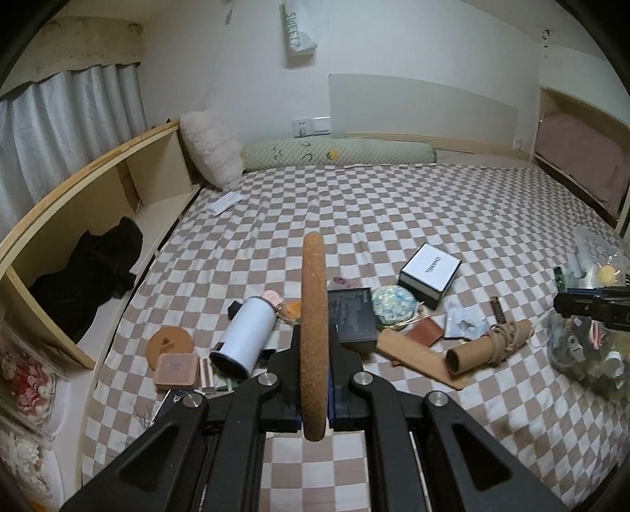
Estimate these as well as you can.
How far back from the lens is the spot at x=318, y=70? (in cm) Just the number.

78

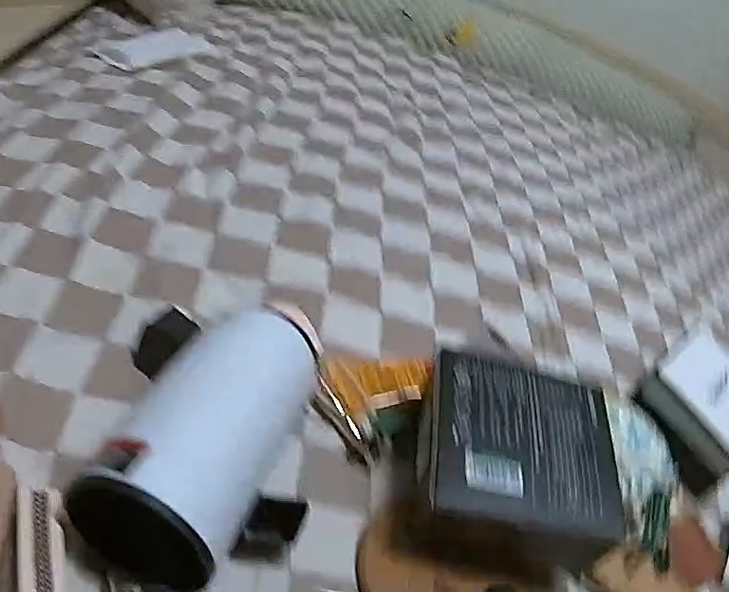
How far back from the lens is the spot at x=301, y=31? (in cm) Just the number.

79

